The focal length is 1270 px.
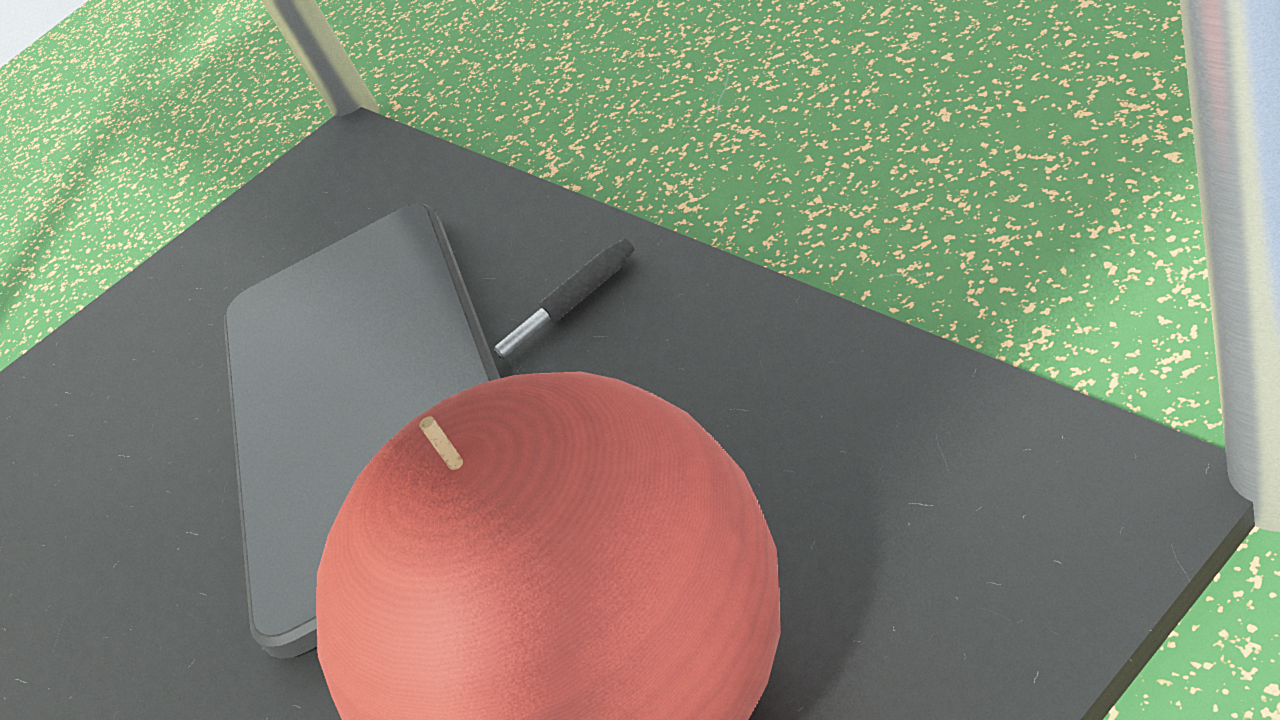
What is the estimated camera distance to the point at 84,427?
1.316 feet

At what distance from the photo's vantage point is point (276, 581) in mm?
304

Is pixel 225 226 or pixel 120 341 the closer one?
pixel 120 341

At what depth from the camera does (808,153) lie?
1.230 feet

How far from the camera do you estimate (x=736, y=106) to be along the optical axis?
408mm

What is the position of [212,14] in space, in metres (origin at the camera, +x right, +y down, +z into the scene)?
(-0.220, -0.178, 0.654)

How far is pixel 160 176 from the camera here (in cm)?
53.5

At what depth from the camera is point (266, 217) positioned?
0.457 meters

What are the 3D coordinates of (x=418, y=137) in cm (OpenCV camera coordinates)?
(-8.0, -8.0, 45.7)

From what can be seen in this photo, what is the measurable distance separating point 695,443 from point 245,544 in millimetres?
154

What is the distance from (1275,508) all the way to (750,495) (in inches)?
3.83

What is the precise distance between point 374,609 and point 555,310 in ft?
0.519

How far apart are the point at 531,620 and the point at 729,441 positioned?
0.372 feet

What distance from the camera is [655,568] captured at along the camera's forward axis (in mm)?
193

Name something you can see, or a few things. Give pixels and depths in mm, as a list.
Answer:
- phone (336, 394): 349 mm

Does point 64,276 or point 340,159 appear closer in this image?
point 340,159

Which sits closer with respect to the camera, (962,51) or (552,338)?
(552,338)

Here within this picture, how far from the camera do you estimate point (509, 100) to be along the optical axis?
46.8 centimetres
